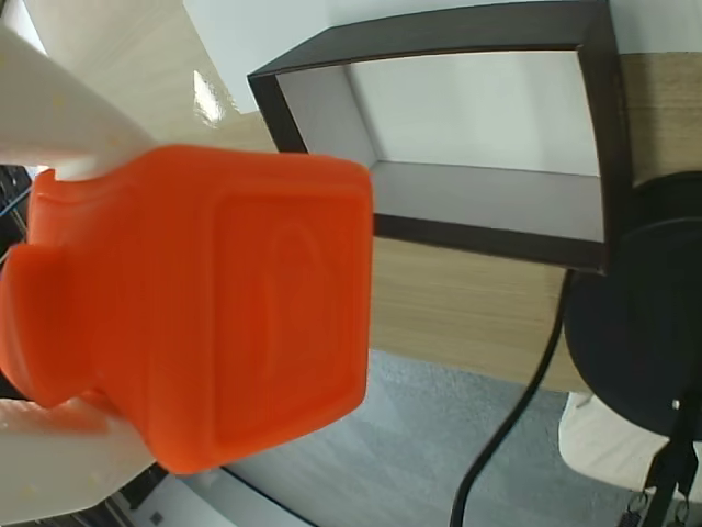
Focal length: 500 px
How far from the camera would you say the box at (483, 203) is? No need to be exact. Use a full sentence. The camera sees the box at (483, 203) at a depth of 0.22 m.
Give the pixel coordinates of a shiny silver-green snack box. I can't answer that: there isn't a shiny silver-green snack box in the photo.
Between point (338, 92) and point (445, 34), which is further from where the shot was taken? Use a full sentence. As for point (445, 34) and point (338, 92), the farther away is point (338, 92).
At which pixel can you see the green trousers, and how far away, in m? I don't see the green trousers anywhere in the frame.
